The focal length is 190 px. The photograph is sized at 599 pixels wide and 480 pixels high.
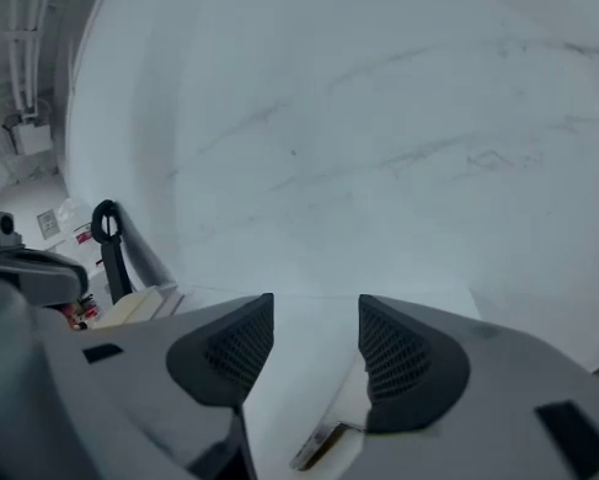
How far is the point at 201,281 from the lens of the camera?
531 mm

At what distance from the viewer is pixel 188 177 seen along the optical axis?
344 mm

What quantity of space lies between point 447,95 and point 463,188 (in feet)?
0.348

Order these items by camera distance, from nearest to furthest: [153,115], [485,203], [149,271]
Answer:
1. [485,203]
2. [153,115]
3. [149,271]

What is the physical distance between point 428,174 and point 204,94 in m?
0.358

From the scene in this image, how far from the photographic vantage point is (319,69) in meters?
0.161

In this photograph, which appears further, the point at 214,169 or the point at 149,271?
the point at 149,271

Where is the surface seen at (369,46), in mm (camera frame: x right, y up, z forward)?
(73, 206, 126)

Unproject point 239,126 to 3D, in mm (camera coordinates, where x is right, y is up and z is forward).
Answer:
(-94, 167, 241)

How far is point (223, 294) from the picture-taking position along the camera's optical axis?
1.568ft

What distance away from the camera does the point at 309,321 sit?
31.8 centimetres

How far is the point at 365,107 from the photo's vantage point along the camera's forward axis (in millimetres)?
165

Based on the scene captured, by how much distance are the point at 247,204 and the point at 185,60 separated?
0.990 ft

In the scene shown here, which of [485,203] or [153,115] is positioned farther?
[153,115]

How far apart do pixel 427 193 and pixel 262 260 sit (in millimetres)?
294

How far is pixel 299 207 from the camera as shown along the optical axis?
0.265 metres

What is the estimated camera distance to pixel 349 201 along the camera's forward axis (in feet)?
0.751

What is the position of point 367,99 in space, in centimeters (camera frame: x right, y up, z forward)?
(7.3, 15.3, 15.9)

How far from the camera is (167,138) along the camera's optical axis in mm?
321

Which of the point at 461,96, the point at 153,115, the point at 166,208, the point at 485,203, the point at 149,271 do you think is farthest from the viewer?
the point at 149,271

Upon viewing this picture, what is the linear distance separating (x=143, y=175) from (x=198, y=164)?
0.285 meters

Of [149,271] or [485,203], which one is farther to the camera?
[149,271]

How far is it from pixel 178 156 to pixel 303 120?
290mm
